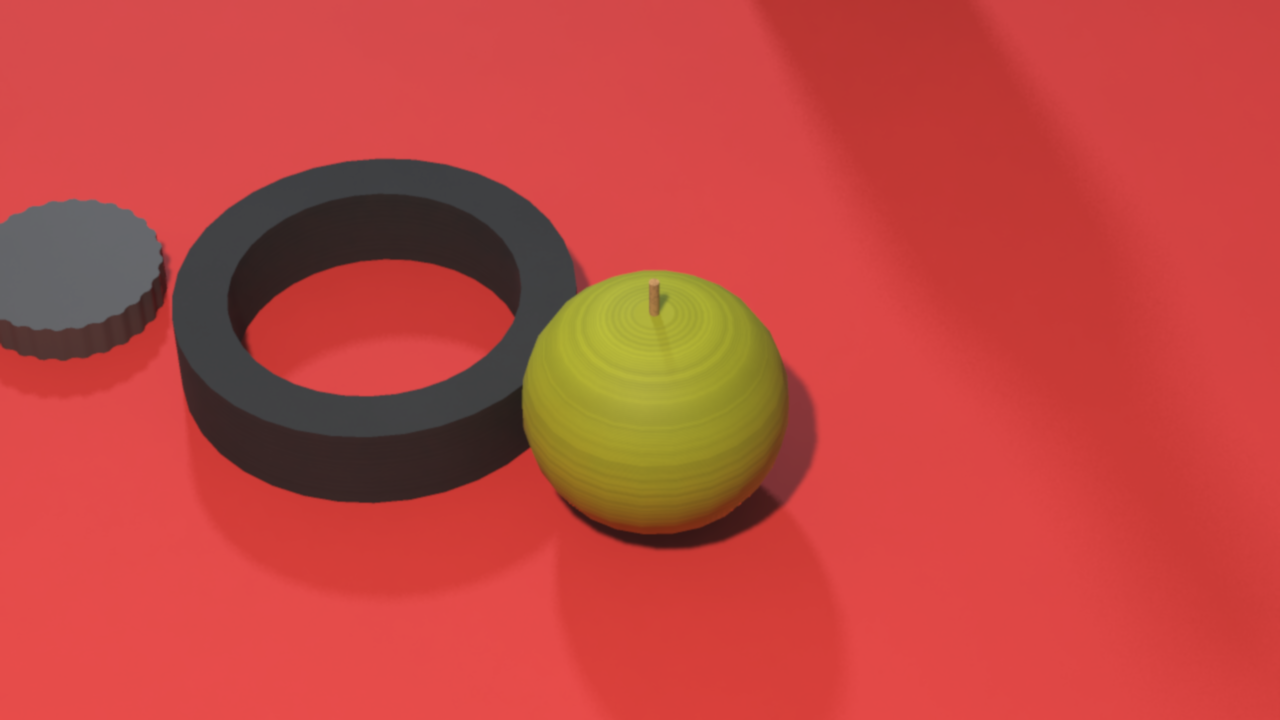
The estimated depth of the cap located at <77, 279> from the camera is 0.880 m.
Point <249, 271> sits 0.874 m from the camera.
From point <285, 599> to the cap located at <77, 279> it is 0.121 m.
The range from the camera to point <634, 209> is 0.914 m.
